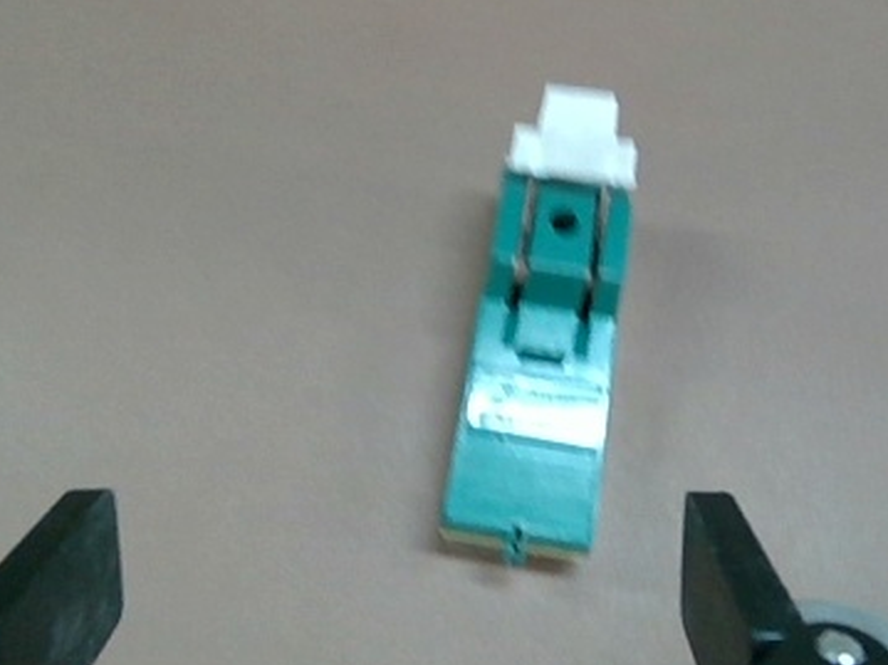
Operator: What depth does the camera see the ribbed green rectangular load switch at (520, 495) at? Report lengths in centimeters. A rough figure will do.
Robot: Close to 27 centimeters.
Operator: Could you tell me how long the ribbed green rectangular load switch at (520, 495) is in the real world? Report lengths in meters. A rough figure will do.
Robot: My estimate is 0.14 meters.
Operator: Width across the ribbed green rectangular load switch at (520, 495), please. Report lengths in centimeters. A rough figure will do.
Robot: roughly 4 centimeters
